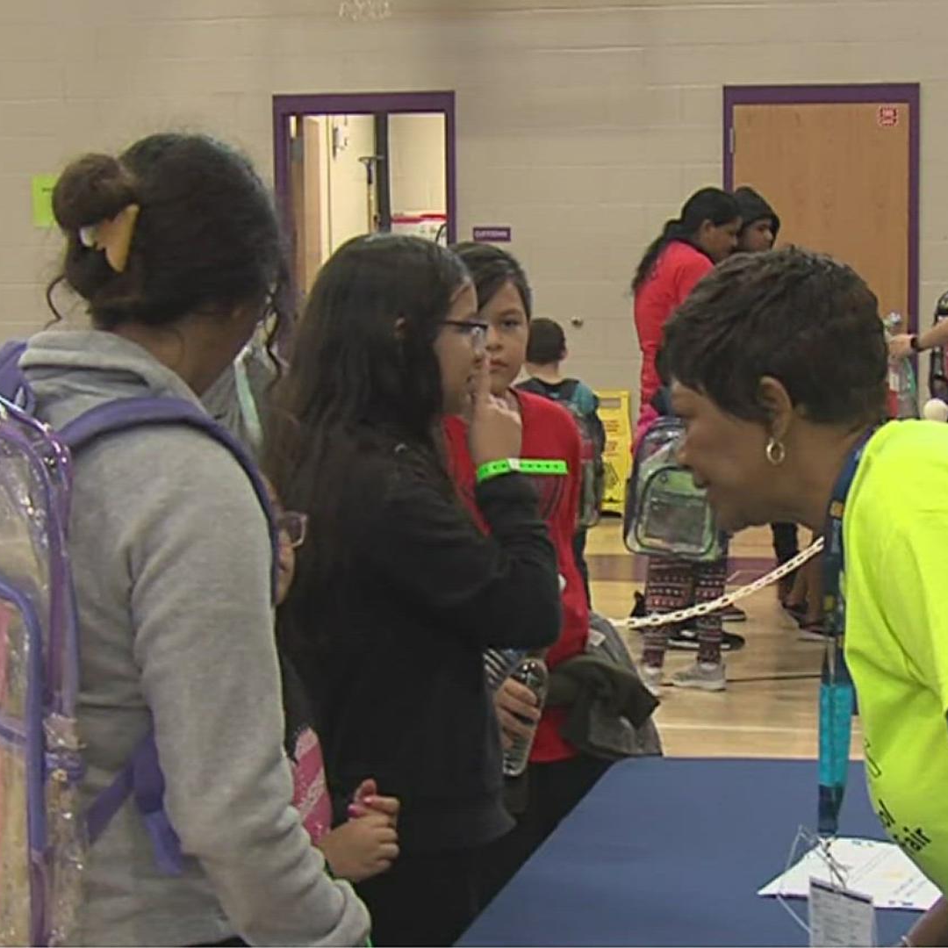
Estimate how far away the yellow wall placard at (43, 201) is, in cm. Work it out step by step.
Edges: (44, 174), (42, 228)
True size ≈ 28.9 cm
Size in pixels = sqrt((44 - 42)^2 + (228 - 174)^2) = 54 px
Focal length ≈ 1770 px
Depth = focal length * true size / size in pixels = 1770 * 28.9 / 54 = 947.3 cm
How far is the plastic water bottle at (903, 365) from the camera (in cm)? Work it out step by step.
Edges: (899, 313), (906, 419)
True size ≈ 36.8 cm
Size in pixels = sqrt((906 - 899)^2 + (419 - 313)^2) = 106 px
Depth = focal length * true size / size in pixels = 1770 * 36.8 / 106 = 614.5 cm
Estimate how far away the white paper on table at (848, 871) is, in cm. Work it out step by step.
Edges: (772, 879), (938, 898)
True size ≈ 19.3 cm
Size in pixels = sqrt((938 - 772)^2 + (898 - 879)^2) = 167 px
Depth = focal length * true size / size in pixels = 1770 * 19.3 / 167 = 204.6 cm
